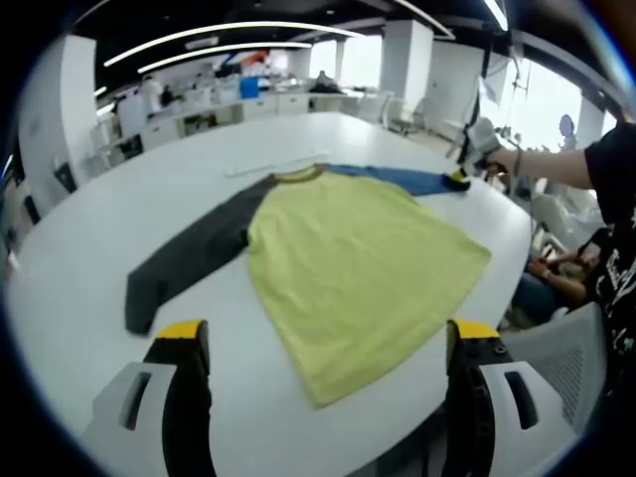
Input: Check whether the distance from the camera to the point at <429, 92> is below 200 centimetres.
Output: No.
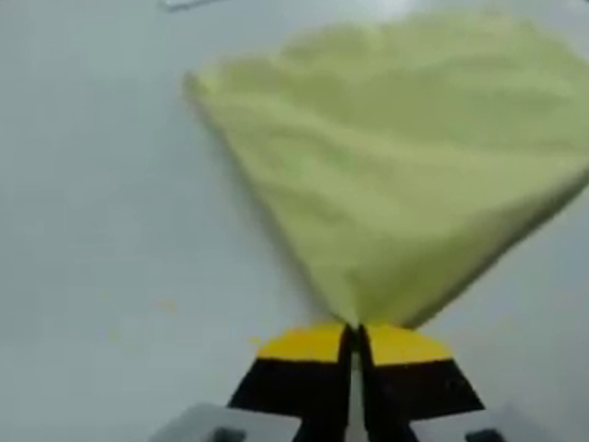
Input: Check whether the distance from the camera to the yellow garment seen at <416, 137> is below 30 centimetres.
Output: Yes.
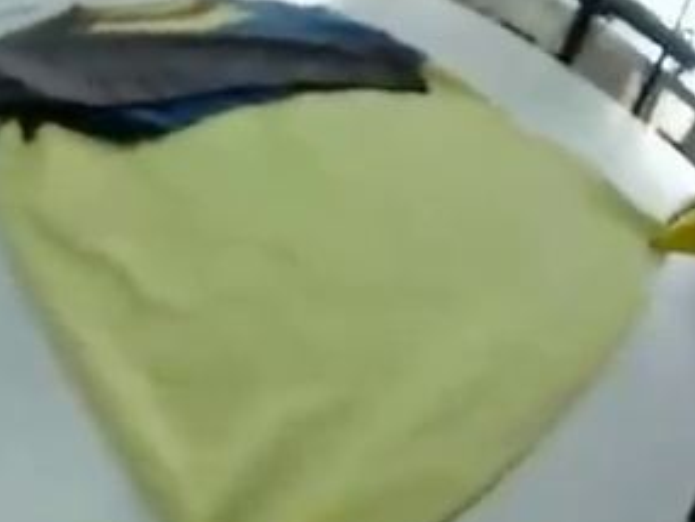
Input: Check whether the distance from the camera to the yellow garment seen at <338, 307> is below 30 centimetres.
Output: Yes.
